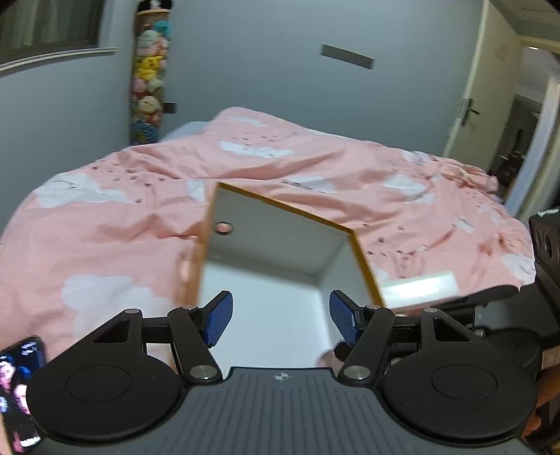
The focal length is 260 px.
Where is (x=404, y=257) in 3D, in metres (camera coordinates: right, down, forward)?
(0.262, 0.048, 0.513)

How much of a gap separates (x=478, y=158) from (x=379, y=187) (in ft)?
6.69

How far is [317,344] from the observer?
34.6 centimetres

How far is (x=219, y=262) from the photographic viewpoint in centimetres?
37.6

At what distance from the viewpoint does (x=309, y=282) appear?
1.417 feet

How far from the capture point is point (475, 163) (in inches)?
74.03

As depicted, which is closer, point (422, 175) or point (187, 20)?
point (422, 175)

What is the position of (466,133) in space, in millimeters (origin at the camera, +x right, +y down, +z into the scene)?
(1573, -856, 1690)

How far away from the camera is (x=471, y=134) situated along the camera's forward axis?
1695mm

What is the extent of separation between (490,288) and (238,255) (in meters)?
0.33

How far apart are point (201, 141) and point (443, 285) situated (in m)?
0.66

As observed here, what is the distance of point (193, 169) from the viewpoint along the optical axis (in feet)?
1.90

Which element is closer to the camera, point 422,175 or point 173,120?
point 422,175

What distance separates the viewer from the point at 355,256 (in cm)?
36.4

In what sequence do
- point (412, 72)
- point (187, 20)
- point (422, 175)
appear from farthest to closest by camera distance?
point (412, 72) > point (187, 20) > point (422, 175)

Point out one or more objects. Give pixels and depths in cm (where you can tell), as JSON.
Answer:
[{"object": "pink cloud-print duvet", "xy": [140, 210], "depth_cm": 34.9}, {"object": "lit phone", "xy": [21, 392]}]

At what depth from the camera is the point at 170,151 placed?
59.0 cm

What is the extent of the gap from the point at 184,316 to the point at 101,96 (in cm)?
188.9
